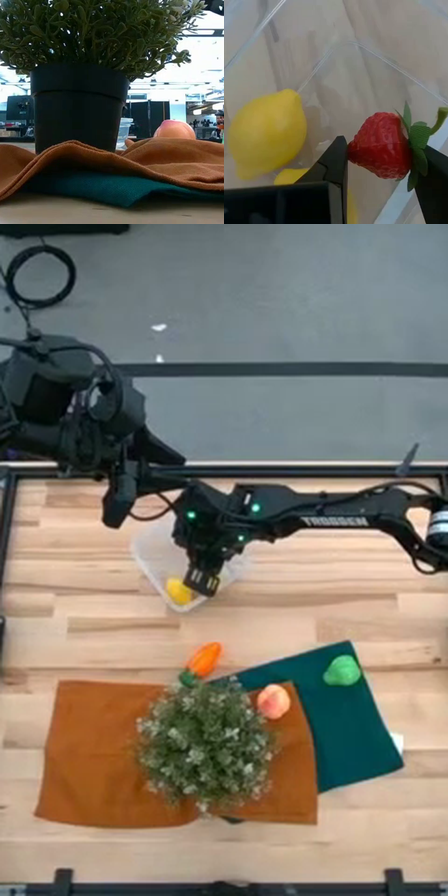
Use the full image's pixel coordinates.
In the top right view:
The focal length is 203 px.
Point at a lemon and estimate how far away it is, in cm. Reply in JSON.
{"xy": [267, 133], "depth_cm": 10.9}
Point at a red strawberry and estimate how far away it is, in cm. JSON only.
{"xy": [381, 145], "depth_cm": 9.0}
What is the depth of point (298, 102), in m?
0.125
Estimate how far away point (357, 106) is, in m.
0.151
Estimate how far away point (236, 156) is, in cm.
10.8
